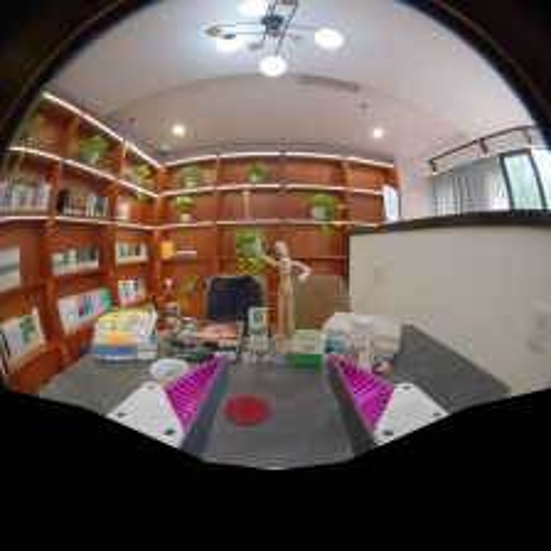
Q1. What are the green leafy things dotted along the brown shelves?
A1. They are potted plants.

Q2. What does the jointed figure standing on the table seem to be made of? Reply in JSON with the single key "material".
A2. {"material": "wood"}

Q3. From the camera, how far is the surface at (116, 252)?
A3. Approximately 1.78 m

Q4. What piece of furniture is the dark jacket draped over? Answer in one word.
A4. Chair

Q5. The grey worktop near (284, 431) and the flat red round disc near (247, 409): distance?
A5. Approximately 0.10 m

Q6. I need to know which is nearer the camera, the surface at (178, 286) or the surface at (286, 153).
A6. The surface at (286, 153)

Q7. Would you say the flat red round disc near (247, 409) or the grey worktop near (284, 431) is farther from the camera?
A7. The flat red round disc

